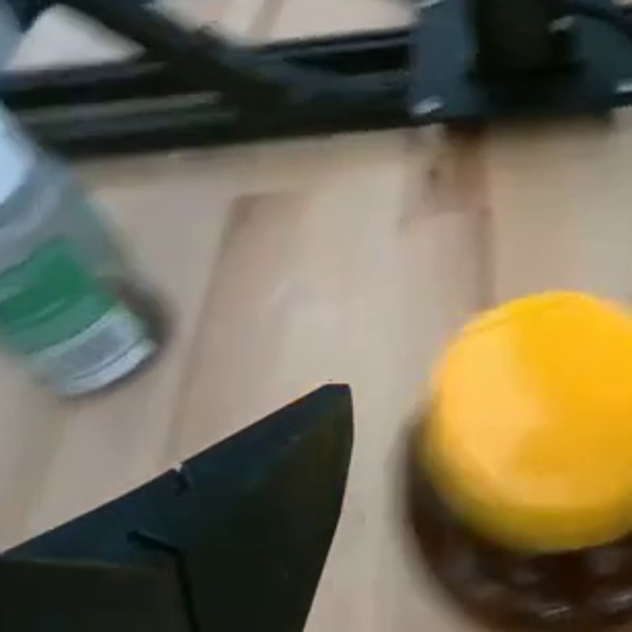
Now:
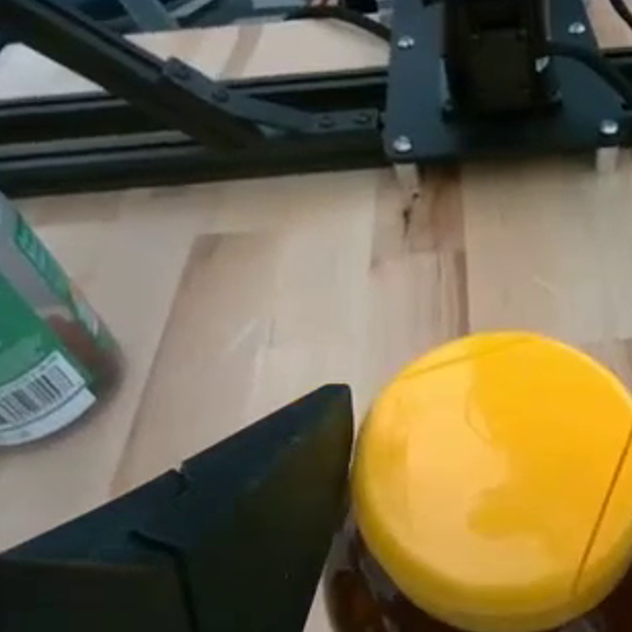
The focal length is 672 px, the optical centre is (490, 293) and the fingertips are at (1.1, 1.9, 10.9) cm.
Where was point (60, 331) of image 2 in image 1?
[114, 290]
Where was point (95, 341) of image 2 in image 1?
[147, 297]
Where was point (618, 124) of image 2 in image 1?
out of view
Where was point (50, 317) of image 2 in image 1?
[105, 277]
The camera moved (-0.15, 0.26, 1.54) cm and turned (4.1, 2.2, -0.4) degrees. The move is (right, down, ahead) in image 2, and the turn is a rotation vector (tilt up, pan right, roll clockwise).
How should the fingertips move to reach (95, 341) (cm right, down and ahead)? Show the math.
Match in image 1: (147, 297)
Lens distortion: small
Corrected for the turn = (147, 297) rotated by (-4.1, -2.2, 0.4) degrees = (113, 343)
Shift in x = 113 − 95 = 18 px
Pixels from centre = 113 − 490 = -377 px
Depth = (focal length × move right − pixels from centre × move ahead) ÷ shift = (672 × (-0.15) − (-377) × 1.54) ÷ 18 = (-100.8 − (-580.58)) ÷ 18 = 479.78 ÷ 18 = 26.7 cm
Right of the camera = (x − centre x) × depth ÷ focal length = (95 − 490) × 26.7 ÷ 672 = -15.7 cm
Down from the camera = (y − centre y) × depth ÷ focal length = (341 − 293) × 26.7 ÷ 672 = 1.9 cm
From the fingertips = (right, down, depth) − fingertips = (-15.7, 1.9, 26.7) − (1.1, 1.9, 10.9) = (-16.8, 0.0, 15.8) cm
Between the fingers? no
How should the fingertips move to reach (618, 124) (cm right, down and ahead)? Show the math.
Match in image 1: out of view, so can't triangulate
Depth by eye ≈ 34.8 cm
Right of the camera = (x − centre x) × depth ÷ focal length = (618 − 490) × 34.8 ÷ 672 = 6.6 cm
Down from the camera = (y − centre y) × depth ÷ focal length = (124 − 293) × 34.8 ÷ 672 = -8.8 cm
From the fingertips = (right, down, depth) − fingertips = (6.6, -8.8, 34.8) − (1.1, 1.9, 10.9) = (5.5, -10.7, 23.9) cm
Between the fingers? no
